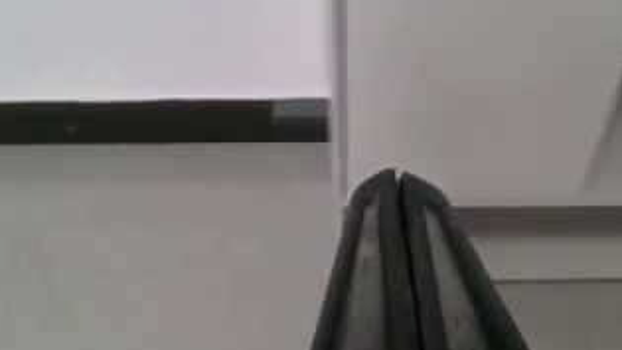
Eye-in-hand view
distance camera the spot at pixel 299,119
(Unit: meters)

I'd say 0.846 meters.

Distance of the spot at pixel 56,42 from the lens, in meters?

About 0.791 meters.

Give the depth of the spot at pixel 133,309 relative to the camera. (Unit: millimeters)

The depth is 686 millimeters.

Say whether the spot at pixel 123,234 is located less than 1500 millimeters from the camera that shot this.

Yes.

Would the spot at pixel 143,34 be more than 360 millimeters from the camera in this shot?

Yes.

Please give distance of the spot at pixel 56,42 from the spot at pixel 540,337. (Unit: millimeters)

648 millimeters or so.

